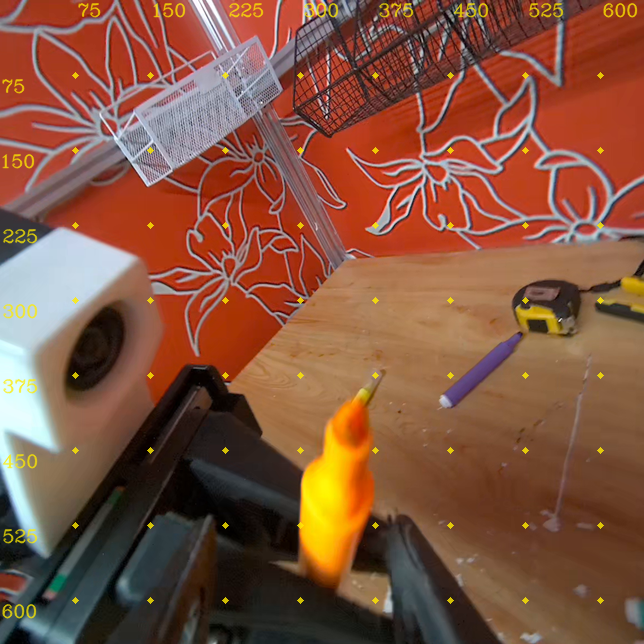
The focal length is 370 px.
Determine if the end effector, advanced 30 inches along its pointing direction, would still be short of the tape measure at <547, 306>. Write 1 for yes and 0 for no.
0
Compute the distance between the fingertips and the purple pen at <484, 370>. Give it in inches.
15.1 inches
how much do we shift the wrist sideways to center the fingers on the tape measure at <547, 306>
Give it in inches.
10.7 inches to the right
